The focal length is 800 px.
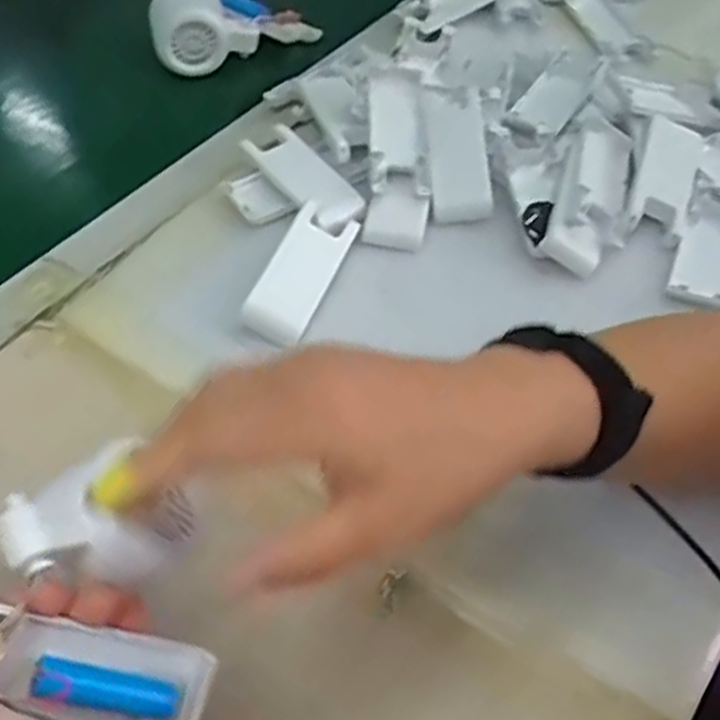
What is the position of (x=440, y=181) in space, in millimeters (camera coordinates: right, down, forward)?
(53, -117, 529)

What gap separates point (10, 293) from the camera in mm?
497

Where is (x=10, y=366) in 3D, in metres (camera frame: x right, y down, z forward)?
(-0.201, 0.004, 0.460)

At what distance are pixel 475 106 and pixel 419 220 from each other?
0.324 ft

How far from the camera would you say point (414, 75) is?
0.560 meters

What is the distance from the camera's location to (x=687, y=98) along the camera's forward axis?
1.941 ft

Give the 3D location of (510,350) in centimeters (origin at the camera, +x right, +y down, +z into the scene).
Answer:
(5.9, -0.4, 31.4)

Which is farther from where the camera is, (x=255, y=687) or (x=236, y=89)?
(x=236, y=89)

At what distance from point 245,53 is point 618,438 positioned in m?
0.472

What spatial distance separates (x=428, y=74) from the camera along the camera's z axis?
564 millimetres

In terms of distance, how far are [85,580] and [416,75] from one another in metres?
0.408

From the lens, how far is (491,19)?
661 mm

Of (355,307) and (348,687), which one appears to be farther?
(355,307)

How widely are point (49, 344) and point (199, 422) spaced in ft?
0.791

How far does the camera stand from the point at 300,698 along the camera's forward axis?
0.345 metres

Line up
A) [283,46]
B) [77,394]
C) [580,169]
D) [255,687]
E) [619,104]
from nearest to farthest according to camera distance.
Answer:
1. [255,687]
2. [77,394]
3. [580,169]
4. [619,104]
5. [283,46]

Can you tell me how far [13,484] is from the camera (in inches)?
16.57

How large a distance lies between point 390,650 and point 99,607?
0.140 meters

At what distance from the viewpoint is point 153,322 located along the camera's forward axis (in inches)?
18.72

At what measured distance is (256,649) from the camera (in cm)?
34.7

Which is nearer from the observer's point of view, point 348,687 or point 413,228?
point 348,687

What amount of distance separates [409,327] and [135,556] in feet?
0.874

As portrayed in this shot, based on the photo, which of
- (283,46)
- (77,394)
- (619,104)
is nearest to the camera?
(77,394)
